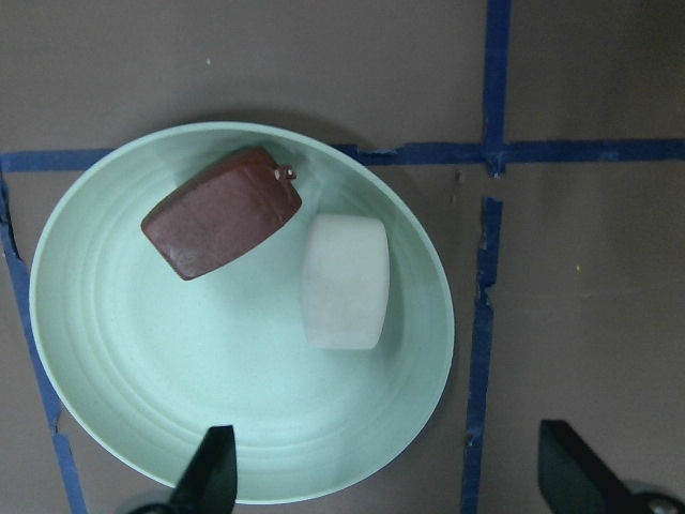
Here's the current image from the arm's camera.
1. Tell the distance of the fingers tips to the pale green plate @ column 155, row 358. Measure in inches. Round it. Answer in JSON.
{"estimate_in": 6}
